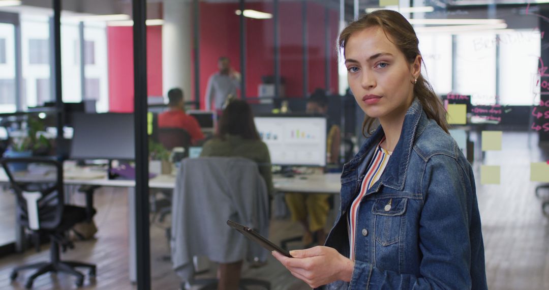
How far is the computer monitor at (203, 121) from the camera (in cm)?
378.5
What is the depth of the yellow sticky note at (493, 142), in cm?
287.1
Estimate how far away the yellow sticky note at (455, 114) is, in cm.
288.5
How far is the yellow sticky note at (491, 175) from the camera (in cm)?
290.4
